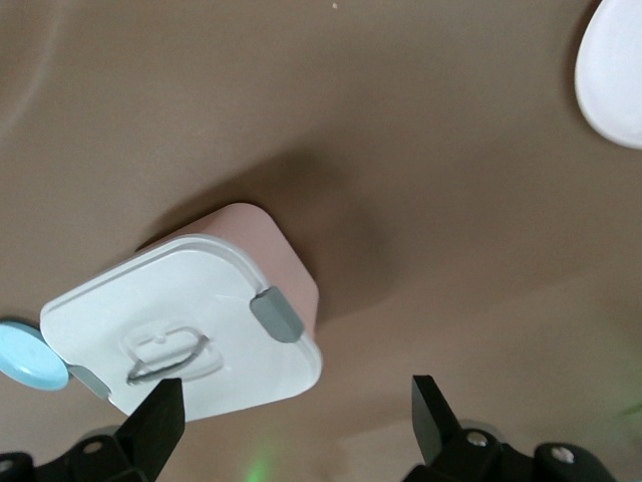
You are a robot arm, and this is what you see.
How much distance separates the camera from the box near (192, 320)? Tell me briefly.
Answer: Close to 42.5 cm.
Is the spot at pixel (265, 382) nearer the camera than the spot at pixel (446, 390) is?
Answer: Yes
From the camera's point of view, which is nearer: the spot at pixel (364, 81) or the spot at pixel (115, 357)? Tell me briefly.
Answer: That's the spot at pixel (364, 81).
